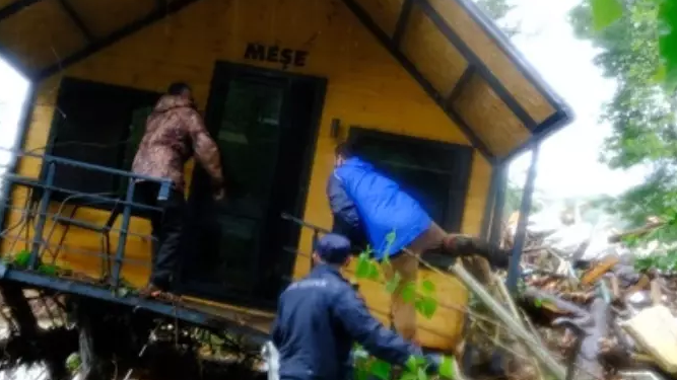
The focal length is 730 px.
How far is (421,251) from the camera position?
6.24m

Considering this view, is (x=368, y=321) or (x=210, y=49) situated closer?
(x=368, y=321)

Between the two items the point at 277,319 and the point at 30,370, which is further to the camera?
the point at 30,370

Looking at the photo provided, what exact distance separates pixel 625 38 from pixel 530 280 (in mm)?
10429

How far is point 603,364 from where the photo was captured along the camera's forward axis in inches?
293

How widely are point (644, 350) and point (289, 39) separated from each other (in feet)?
16.0

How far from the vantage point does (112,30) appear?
752 centimetres

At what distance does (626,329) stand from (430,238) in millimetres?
3384

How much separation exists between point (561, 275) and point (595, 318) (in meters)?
3.04

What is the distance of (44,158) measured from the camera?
5.94 m

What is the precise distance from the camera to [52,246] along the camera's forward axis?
7038 mm

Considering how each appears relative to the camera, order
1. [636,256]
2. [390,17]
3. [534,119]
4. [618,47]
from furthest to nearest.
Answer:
[636,256]
[390,17]
[534,119]
[618,47]

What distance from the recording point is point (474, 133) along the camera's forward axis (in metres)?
7.44

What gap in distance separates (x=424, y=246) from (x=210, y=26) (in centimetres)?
341

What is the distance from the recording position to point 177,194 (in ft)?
21.0

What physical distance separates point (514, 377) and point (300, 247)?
2.41 meters

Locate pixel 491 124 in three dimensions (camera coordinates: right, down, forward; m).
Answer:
(1.40, -0.61, 6.92)

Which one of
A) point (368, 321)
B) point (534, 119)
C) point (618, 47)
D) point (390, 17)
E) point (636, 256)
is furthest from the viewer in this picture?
point (636, 256)

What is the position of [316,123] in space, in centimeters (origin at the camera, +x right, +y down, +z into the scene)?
(-24, -69, 754)

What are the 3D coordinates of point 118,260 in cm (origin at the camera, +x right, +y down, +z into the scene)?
(-190, 61, 609)

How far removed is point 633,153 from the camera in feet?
38.4

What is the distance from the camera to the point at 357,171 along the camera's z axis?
6164 millimetres
